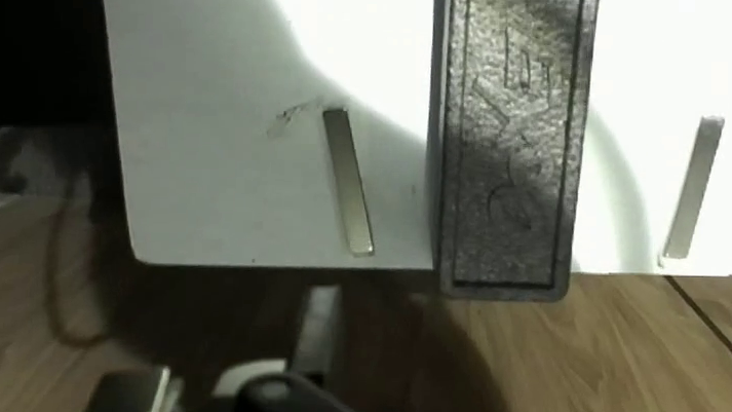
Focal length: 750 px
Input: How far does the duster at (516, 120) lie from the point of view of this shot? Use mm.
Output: 271 mm
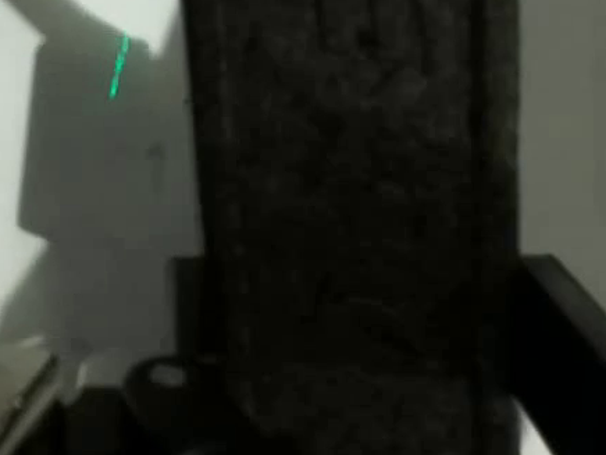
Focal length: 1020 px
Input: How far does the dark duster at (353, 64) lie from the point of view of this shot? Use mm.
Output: 149 mm
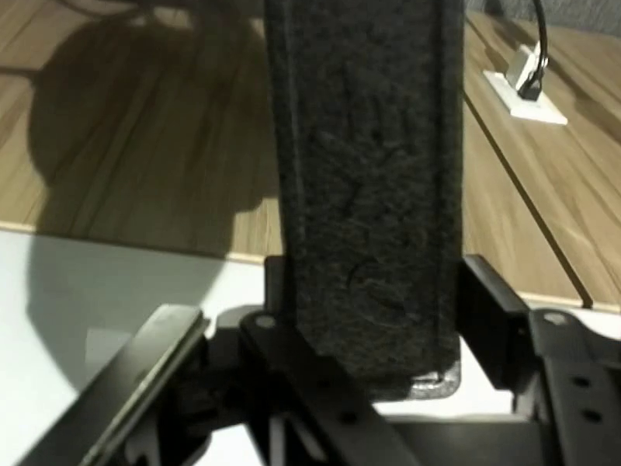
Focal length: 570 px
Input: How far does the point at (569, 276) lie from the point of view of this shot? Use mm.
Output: 519 mm
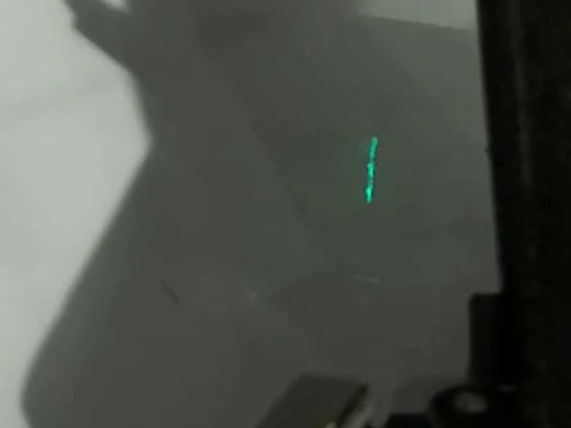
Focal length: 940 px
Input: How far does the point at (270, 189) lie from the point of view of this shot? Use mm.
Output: 239 mm
